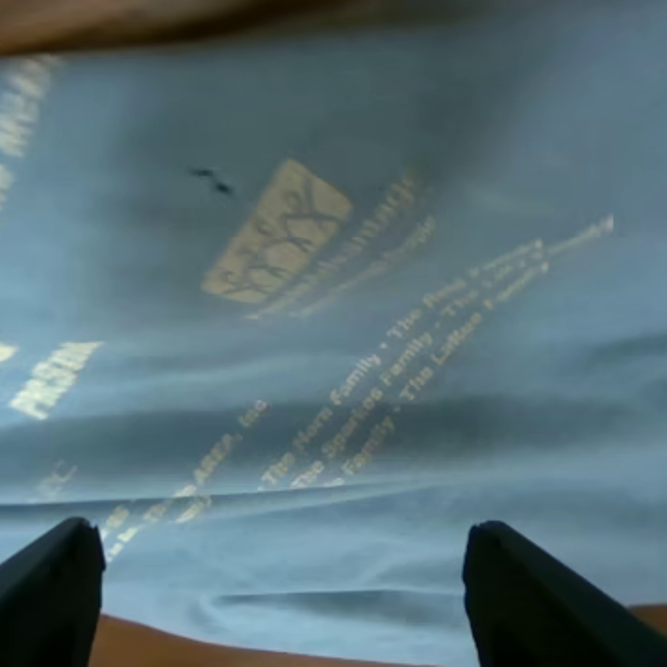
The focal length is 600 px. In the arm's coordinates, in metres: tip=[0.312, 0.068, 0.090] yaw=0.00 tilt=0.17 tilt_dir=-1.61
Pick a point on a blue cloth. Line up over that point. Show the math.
Blue cloth: at (293, 302)
Where the gripper would land: (285, 299)
Error right in the picture ≈ 0.002 m
Error up in the picture ≈ -0.007 m
Picture right, in the arm's axes = (cos(yaw), sin(yaw)) = (cos(0.00), sin(0.00)) = (1.000, 0.000)
Picture up, in the arm's axes = (-sin(yaw), cos(yaw)) = (0.000, 1.000)
Move = error right * picture right + error up * picture up = 0.002 * (1.000, 0.000) + (-0.007) * (0.000, 1.000) = (0.002, -0.007) m
Goal = tip + move = (0.312, 0.068) + (0.002, -0.007) = (0.314, 0.061) m
Distance to move = sqrt(0.002^2 + (-0.007)^2) = 0.007 m
Lined up before moving (within 0.02 m)? 0.007 < 0.02, so yes
